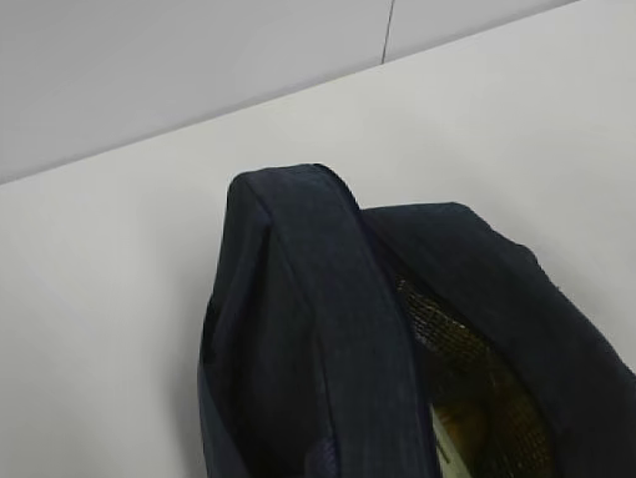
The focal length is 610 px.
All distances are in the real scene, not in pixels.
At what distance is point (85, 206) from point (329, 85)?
23.9 centimetres

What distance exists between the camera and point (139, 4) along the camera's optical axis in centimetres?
44.7

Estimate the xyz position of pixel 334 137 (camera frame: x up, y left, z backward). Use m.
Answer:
(0.088, -0.015, -0.530)

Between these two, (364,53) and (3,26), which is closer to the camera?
(3,26)

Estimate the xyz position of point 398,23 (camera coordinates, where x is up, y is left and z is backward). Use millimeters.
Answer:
(206, -77, -584)

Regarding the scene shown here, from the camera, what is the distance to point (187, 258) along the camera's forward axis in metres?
0.458

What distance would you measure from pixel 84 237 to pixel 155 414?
153mm

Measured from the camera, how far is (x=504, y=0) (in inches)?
24.83

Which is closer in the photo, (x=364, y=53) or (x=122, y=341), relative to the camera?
(x=122, y=341)

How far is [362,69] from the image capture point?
60.6cm

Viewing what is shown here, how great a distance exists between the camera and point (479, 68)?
0.585m

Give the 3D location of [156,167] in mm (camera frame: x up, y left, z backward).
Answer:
(58, 132, -506)

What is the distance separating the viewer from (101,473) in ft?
1.229

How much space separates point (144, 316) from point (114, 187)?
0.396ft

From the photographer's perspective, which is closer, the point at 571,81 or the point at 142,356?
the point at 142,356

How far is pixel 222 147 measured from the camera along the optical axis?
52.0 cm

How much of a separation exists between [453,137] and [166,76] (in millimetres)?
247

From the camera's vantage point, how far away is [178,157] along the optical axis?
0.513 m

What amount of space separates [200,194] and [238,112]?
0.312 feet

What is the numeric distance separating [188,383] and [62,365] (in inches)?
3.33

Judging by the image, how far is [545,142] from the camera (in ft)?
1.743
